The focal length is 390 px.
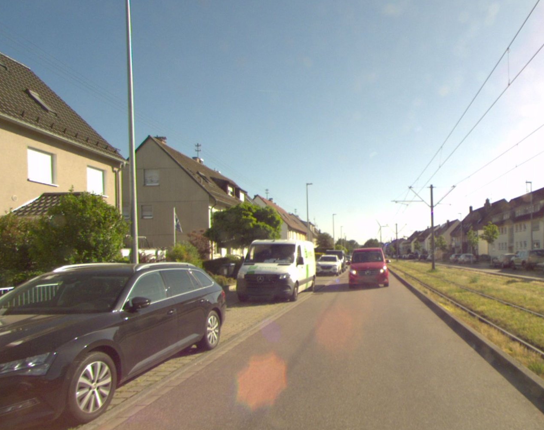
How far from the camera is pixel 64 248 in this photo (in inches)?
376

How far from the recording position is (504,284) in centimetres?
1718

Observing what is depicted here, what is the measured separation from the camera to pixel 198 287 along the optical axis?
23.0 feet

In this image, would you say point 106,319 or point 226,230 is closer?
point 106,319

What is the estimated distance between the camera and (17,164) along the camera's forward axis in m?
16.3

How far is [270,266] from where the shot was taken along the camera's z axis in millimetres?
13781

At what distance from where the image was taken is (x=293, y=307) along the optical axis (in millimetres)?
12987

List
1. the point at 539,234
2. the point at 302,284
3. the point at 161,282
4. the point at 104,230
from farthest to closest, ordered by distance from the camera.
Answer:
the point at 539,234, the point at 302,284, the point at 104,230, the point at 161,282

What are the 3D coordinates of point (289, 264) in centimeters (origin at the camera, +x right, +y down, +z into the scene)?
(71, 174, 1389)

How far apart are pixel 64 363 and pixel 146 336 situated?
1.16m

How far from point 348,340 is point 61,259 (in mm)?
6408

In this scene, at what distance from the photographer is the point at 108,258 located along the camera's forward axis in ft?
33.6

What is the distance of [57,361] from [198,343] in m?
2.51

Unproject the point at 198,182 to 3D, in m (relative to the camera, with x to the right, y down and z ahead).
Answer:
(-5.05, -2.32, 32.37)

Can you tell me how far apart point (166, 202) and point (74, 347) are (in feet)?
96.0

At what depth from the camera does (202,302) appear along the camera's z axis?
673 cm

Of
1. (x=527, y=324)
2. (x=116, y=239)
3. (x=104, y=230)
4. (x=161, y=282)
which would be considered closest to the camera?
(x=161, y=282)

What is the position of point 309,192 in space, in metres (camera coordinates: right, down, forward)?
(4.03, -2.15, 39.39)

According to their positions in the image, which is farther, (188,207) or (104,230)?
(188,207)

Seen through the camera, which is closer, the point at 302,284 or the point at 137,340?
the point at 137,340

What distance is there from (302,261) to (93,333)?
1010 cm

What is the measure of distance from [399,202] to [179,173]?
1701 centimetres

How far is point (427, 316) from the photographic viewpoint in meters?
9.43
